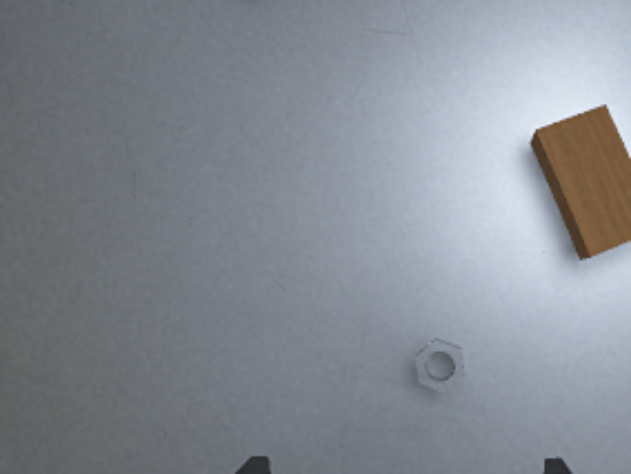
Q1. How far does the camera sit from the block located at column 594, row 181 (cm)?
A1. Somewhere near 19.5 cm.

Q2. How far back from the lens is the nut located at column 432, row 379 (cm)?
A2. Depth: 21.4 cm.

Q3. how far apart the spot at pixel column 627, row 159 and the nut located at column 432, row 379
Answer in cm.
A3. About 12.1 cm apart.

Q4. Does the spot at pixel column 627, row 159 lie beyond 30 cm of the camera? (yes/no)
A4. no

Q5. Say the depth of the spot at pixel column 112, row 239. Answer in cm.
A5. The spot at pixel column 112, row 239 sits about 27.2 cm away.

